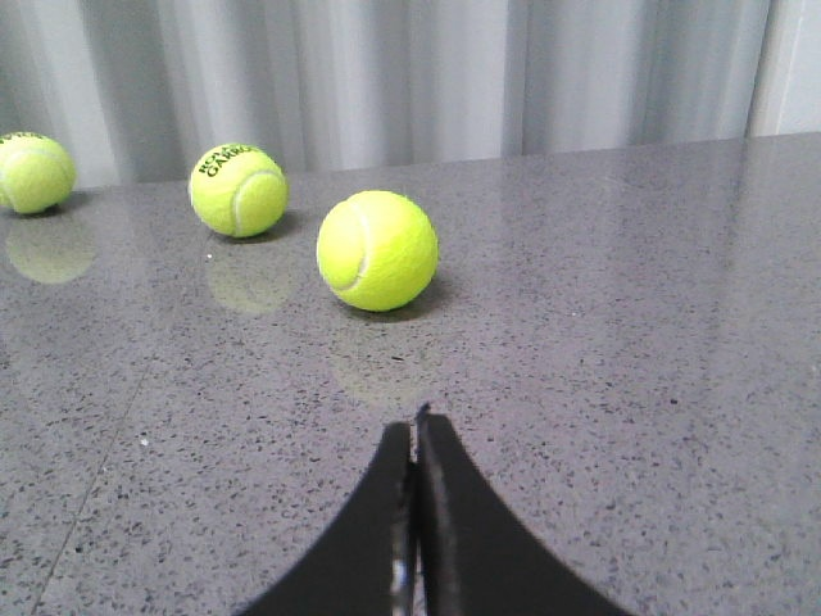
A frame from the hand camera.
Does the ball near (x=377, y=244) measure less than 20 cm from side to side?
yes
